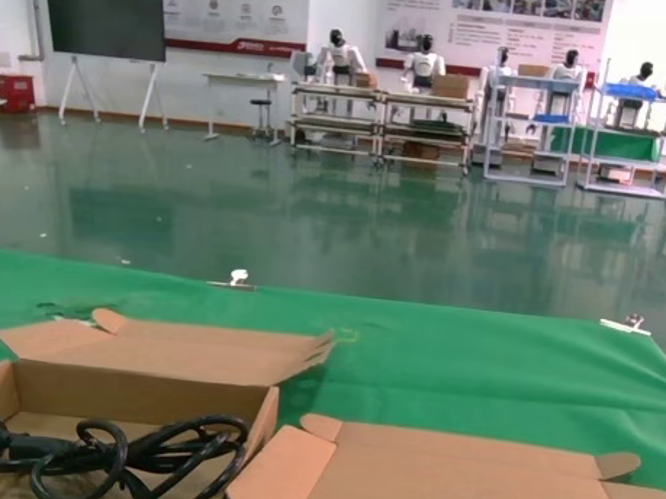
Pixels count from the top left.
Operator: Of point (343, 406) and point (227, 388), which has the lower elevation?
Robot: Point (343, 406) is lower.
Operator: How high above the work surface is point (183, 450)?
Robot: It's 4.6 cm up.
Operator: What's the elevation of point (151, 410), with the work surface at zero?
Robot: It's 1.6 cm up.
